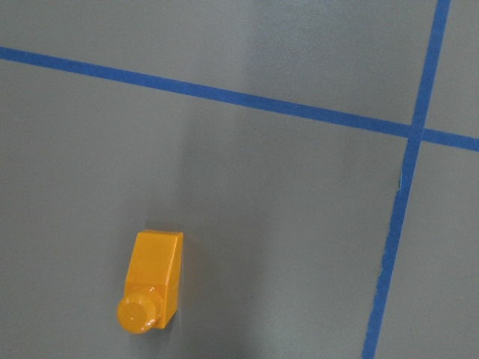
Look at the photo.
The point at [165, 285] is 0.04 metres above the work surface.
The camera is 0.28 metres above the work surface.
